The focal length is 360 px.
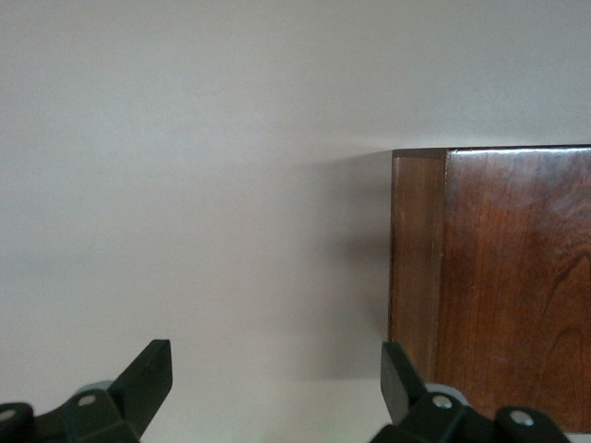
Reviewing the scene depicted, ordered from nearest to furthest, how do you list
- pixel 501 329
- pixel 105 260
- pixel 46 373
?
pixel 501 329
pixel 105 260
pixel 46 373

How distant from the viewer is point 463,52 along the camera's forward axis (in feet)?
1.786

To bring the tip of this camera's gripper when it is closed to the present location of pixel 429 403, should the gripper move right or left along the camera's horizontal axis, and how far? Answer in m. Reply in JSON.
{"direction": "right", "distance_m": 0.049}

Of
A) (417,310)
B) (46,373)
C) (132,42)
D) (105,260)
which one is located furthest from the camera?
(46,373)

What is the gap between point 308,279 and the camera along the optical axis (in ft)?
2.012

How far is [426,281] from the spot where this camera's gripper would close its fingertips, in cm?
31.8

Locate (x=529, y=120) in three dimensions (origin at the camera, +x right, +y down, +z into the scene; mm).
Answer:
(368, -167, 564)

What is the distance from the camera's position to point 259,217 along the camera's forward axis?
0.593 m

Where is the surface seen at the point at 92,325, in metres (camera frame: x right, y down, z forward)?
(-0.364, 0.177, 0.629)

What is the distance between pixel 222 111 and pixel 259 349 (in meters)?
0.411

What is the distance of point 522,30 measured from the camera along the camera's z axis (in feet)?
1.768

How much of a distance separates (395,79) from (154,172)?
1.342 feet

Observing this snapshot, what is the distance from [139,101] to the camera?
1.828ft

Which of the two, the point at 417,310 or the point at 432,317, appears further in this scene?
the point at 417,310

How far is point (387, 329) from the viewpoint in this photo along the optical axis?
630 millimetres

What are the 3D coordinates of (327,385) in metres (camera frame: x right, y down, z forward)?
(0.053, 0.293, 0.652)

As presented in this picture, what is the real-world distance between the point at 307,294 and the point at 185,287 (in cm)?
21.2

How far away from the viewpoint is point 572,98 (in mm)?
558

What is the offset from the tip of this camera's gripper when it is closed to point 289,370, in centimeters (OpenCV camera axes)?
(-0.6, 20.1, 48.2)

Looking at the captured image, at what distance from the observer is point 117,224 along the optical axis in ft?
1.952

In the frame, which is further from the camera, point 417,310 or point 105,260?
point 105,260

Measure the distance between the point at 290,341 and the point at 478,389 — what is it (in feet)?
1.032

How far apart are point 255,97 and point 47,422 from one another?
0.522m

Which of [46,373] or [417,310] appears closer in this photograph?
[417,310]

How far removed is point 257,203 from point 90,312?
35.5 centimetres

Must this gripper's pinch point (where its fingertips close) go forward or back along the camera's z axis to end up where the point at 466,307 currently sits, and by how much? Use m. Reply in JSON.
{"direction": "forward", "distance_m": 0.233}

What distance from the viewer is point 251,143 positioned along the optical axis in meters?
0.570
